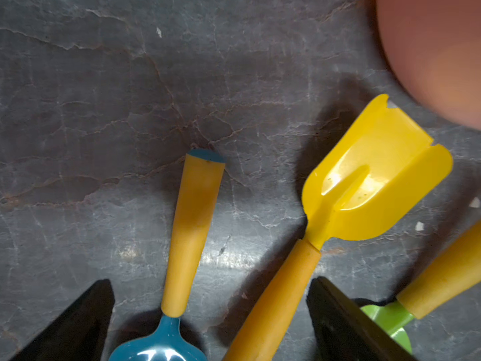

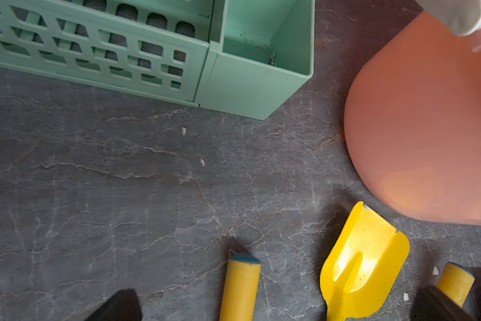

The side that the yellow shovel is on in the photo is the right.
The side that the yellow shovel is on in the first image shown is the right.
